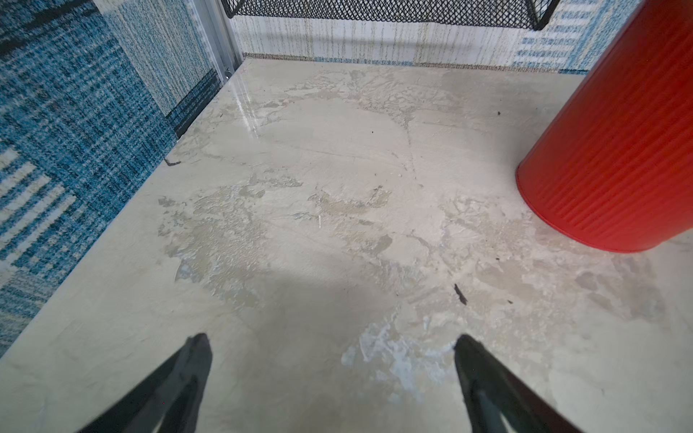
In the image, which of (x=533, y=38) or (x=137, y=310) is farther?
(x=533, y=38)

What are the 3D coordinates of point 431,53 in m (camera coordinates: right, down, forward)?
(0.140, -0.213, 0.353)

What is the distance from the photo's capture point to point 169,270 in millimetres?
188

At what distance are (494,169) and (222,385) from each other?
0.269 m

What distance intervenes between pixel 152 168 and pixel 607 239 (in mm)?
463

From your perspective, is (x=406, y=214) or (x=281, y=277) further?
(x=406, y=214)

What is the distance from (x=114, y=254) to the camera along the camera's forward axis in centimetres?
19.8

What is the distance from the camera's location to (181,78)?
1.136 ft

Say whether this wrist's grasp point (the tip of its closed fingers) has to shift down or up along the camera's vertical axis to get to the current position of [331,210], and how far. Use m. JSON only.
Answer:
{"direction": "up", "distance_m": 0.050}

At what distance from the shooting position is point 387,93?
31.2cm

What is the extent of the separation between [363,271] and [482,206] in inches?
4.57

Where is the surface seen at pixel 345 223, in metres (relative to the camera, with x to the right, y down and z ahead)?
(0.008, 0.011, 0.203)

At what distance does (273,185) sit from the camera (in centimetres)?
23.3

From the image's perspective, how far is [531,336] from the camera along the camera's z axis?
149mm

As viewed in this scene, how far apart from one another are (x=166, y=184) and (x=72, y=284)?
10.1 cm

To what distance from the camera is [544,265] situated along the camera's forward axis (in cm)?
17.5

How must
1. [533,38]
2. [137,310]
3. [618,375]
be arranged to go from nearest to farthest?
[618,375]
[137,310]
[533,38]

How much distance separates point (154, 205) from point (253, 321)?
0.148m

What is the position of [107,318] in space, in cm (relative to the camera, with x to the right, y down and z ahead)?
(-15.9, 7.1, 17.0)

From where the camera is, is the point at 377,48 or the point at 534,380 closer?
the point at 534,380

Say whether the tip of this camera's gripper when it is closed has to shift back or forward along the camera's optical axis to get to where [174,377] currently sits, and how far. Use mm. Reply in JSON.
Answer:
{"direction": "back", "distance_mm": 21}

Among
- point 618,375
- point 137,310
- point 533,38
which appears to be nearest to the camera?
point 618,375

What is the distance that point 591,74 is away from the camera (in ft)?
0.500

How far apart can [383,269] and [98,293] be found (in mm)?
213

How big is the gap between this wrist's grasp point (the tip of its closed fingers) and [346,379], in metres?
0.064

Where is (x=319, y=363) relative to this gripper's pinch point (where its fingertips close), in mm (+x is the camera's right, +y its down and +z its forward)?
(-10, 37, 52)

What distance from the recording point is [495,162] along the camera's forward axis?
23.4 centimetres
